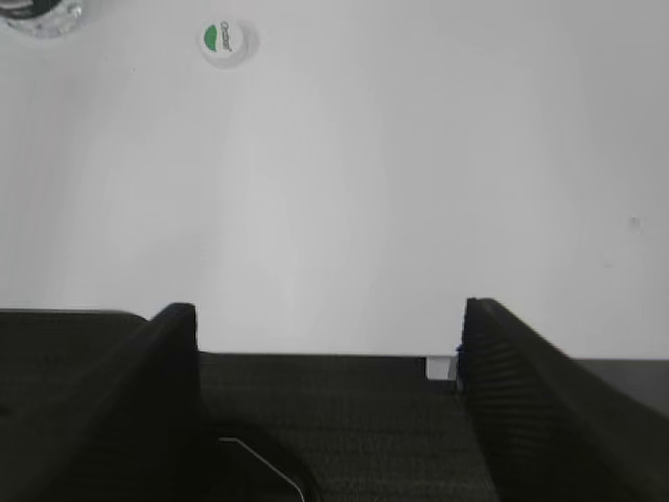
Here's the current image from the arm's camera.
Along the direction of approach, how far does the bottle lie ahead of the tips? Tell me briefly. Close to 10.8 inches.
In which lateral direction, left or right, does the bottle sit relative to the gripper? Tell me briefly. Left, as far as I can tell.
